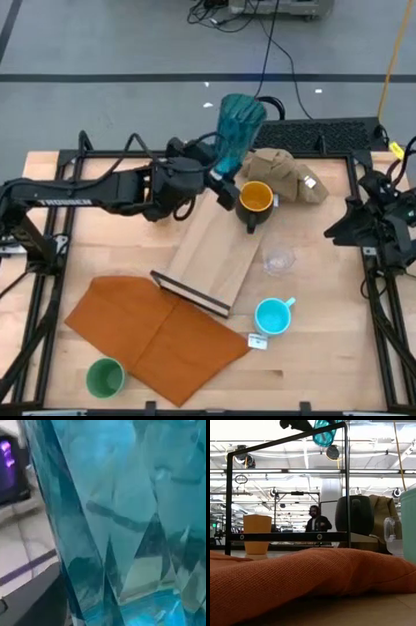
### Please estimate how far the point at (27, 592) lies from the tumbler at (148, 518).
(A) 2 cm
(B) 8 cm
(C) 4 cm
C

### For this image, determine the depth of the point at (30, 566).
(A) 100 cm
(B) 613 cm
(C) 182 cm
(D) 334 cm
C

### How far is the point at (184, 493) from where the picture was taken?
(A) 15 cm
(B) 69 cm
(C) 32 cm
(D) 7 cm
D

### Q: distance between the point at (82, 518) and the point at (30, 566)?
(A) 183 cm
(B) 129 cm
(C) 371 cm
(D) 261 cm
A

